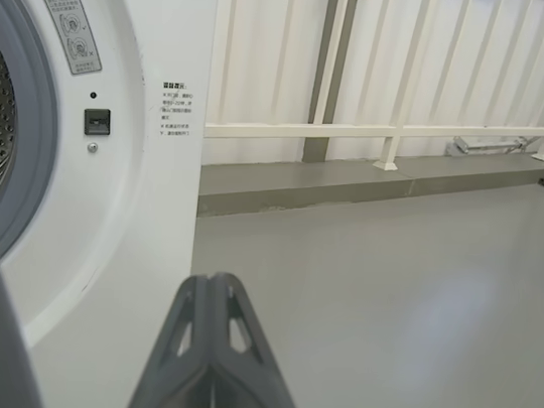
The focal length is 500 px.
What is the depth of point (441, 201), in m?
1.755
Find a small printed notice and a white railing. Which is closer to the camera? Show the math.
Small printed notice: at (178, 98), depth: about 41.2 cm
White railing: at (523, 103), depth: about 206.9 cm
Comparison: 41.2 < 206.9
Closer: small printed notice
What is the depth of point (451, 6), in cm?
166.8
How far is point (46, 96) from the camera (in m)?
0.376
